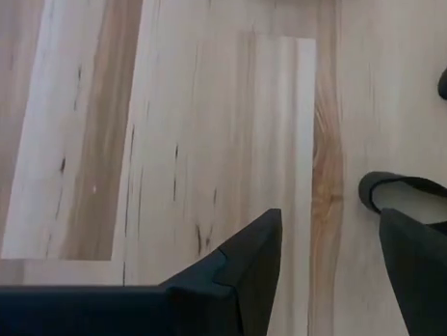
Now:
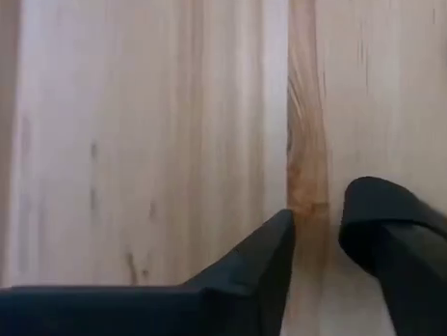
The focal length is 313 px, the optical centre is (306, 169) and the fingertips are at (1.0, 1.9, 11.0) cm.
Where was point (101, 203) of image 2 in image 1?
[180, 189]
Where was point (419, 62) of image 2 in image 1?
[413, 94]
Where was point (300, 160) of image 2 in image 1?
[322, 163]
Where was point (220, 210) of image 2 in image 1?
[263, 197]
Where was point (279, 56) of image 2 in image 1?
[309, 88]
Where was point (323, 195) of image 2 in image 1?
[339, 189]
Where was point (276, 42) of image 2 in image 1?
[307, 79]
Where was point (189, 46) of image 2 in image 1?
[244, 82]
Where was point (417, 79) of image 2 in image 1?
[412, 107]
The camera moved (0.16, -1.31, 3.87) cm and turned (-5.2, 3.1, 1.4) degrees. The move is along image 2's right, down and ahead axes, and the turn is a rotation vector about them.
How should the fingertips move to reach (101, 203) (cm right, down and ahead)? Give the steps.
Same point in image 1: (180, 189)
Lens distortion: small
Corrected for the turn = (180, 189) rotated by (5.2, -3.1, -1.4) degrees = (160, 164)
Disparity in x = 160 - 101 = 59 px
Pixels from centre = 160 - 306 = -146 px
Depth = (focal length * move right - pixels from centre * move ahead) / disparity = (313 * 0.16 - (-146) * 3.87) / 59 = (50.08 - (-565.02)) / 59 = 615.1 / 59 = 10.4 cm
Right of the camera = (x - centre x) * depth / focal length = (101 - 306) * 10.4 / 313 = -6.8 cm
Down from the camera = (y - centre y) * depth / focal length = (203 - 169) * 10.4 / 313 = 1.1 cm
From the fingertips = (right, down, depth) - fingertips = (-6.8, 1.1, 10.4) - (1.0, 1.9, 11.0) = (-7.8, -0.8, -0.6) cm
Is that point where the fingertips would close? no
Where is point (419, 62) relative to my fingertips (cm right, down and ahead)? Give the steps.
Same point in image 1: (413, 94)
Lens distortion: small
Corrected for the turn = (413, 94) rotated by (5.2, -3.1, -1.4) degrees = (395, 62)
Disparity in x = 395 - 419 = -24 px
Pixels from centre = 395 - 306 = 89 px
Depth = (focal length * move right - pixels from centre * move ahead) / disparity = (313 * 0.16 - 89 * 3.87) / (-24) = (50.08 - 344.43) / (-24) = -294.35 / (-24) = 12.3 cm
Right of the camera = (x - centre x) * depth / focal length = (419 - 306) * 12.3 / 313 = 4.4 cm
Down from the camera = (y - centre y) * depth / focal length = (62 - 169) * 12.3 / 313 = -4.2 cm
From the fingertips = (right, down, depth) - fingertips = (4.4, -4.2, 12.3) - (1.0, 1.9, 11.0) = (3.4, -6.1, 1.3) cm
Is that point where the fingertips would close? no
